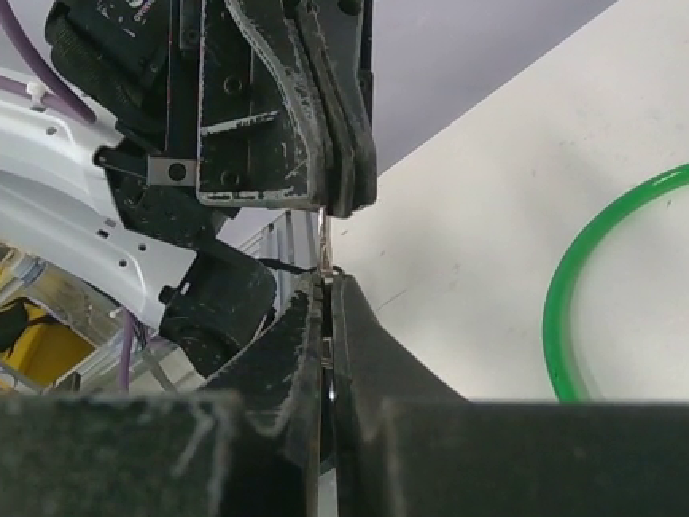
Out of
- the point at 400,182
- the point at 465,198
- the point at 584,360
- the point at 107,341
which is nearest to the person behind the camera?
the point at 584,360

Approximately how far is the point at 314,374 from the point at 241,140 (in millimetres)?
124

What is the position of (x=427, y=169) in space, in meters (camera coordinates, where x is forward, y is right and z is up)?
(0.644, 0.086, 0.094)

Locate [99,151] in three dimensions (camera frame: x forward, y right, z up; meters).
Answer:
(0.334, -0.135, 0.059)

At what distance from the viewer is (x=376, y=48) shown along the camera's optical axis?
2.282 feet

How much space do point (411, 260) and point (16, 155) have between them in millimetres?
327

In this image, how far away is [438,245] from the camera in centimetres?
54.6

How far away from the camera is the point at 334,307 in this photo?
119 mm

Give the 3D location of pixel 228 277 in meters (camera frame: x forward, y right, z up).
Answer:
(0.461, -0.086, -0.014)

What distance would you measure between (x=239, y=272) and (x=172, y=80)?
0.878ft

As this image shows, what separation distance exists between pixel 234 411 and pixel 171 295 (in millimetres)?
425

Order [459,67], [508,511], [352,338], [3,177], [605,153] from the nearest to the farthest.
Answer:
1. [508,511]
2. [352,338]
3. [3,177]
4. [605,153]
5. [459,67]

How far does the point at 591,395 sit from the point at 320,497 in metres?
0.317

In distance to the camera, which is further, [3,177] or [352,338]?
[3,177]

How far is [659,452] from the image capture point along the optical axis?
1.32 inches

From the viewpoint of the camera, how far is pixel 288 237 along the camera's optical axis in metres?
0.746

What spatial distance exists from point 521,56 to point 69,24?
0.581 m

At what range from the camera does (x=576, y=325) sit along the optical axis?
396mm

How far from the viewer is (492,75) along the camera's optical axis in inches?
28.61

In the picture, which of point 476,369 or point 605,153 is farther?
point 605,153

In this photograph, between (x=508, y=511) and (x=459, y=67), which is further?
(x=459, y=67)

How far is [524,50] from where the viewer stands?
713 millimetres

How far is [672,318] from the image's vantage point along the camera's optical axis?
1.169 ft
